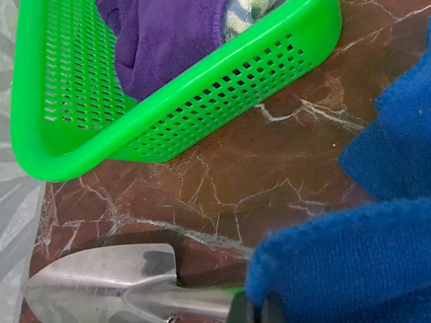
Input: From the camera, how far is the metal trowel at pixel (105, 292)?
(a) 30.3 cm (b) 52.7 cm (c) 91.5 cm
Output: a
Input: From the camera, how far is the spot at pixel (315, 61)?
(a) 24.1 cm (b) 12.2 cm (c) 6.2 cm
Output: a
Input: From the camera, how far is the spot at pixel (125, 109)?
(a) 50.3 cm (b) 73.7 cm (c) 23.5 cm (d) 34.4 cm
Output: d
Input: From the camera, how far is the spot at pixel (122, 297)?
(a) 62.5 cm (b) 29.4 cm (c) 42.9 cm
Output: b
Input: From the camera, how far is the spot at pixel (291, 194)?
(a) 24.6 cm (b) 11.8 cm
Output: a
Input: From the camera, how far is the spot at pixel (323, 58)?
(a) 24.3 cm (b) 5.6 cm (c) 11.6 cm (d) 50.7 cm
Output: a
